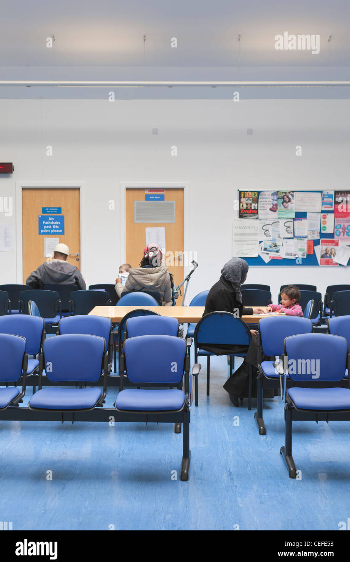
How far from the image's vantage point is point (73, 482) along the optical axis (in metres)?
2.67

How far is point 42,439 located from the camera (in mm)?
3280

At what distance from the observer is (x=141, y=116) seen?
760 centimetres

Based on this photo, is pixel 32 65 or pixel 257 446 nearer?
pixel 257 446

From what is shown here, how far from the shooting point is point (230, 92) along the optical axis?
757 centimetres

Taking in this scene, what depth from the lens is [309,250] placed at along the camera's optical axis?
7.74 meters

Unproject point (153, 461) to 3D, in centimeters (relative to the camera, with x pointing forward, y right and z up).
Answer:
(293, -14, -115)

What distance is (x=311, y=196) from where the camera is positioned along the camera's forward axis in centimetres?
766

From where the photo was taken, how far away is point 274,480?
2688 mm

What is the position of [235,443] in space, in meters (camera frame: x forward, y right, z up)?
(3.21, 0.42, -1.13)

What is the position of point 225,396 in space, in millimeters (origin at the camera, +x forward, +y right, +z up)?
(4268, 469, -1069)

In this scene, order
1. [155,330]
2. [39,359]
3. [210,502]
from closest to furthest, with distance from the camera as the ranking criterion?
1. [210,502]
2. [39,359]
3. [155,330]

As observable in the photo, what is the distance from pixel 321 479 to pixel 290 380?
71 centimetres

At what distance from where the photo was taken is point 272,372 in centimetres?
343

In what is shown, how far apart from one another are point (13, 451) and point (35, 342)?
3.17 ft

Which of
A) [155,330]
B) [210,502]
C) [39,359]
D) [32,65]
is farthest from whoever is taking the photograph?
[32,65]

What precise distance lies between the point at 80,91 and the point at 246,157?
9.66 ft

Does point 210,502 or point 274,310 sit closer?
point 210,502

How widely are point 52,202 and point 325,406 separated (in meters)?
6.17

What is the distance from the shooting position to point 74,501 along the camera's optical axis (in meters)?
2.45

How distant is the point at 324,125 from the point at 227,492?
6687 mm

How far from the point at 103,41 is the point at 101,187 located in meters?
2.21

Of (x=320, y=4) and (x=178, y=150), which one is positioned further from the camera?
(x=178, y=150)
